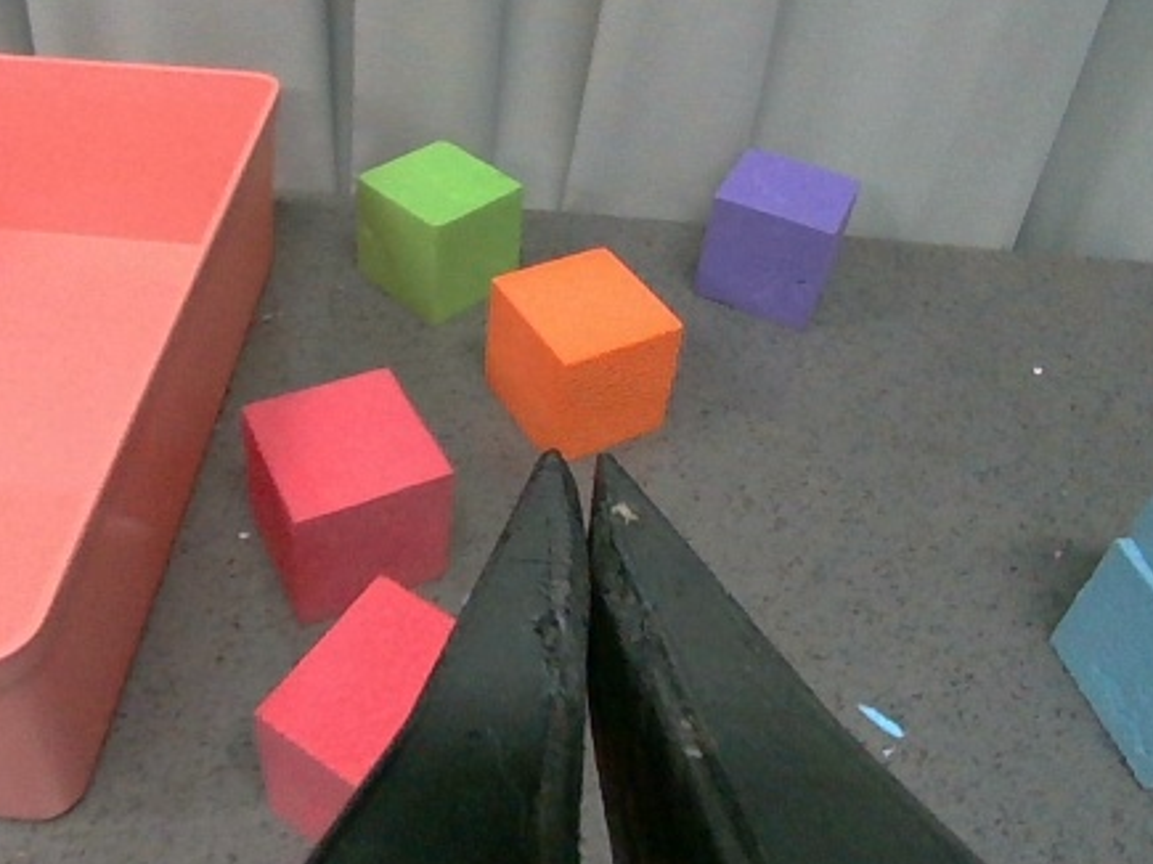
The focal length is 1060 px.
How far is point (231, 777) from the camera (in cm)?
34.0
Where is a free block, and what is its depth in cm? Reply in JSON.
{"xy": [581, 348], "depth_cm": 42.8}
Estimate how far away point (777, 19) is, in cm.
55.3
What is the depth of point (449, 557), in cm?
40.4
